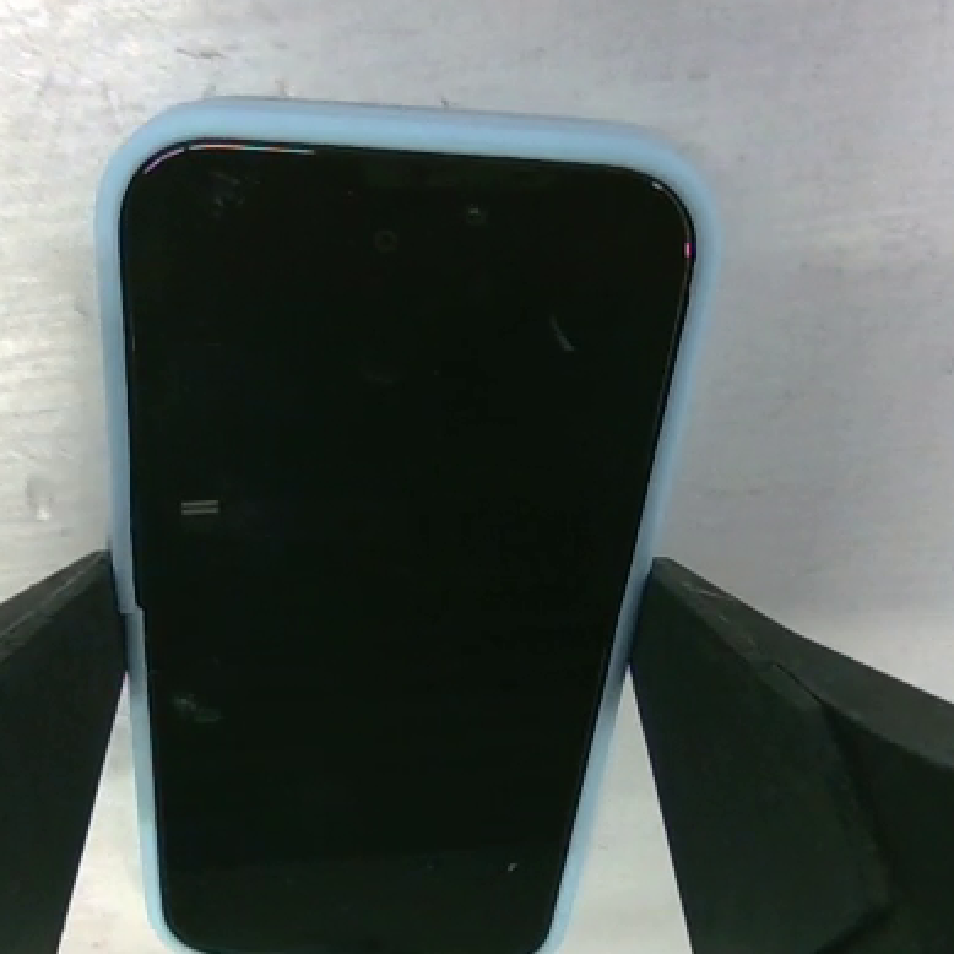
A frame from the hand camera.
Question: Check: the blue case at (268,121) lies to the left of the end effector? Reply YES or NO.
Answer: YES

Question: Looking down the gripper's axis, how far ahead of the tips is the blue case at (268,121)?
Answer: 23 mm

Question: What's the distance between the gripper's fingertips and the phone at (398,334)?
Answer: 43 mm

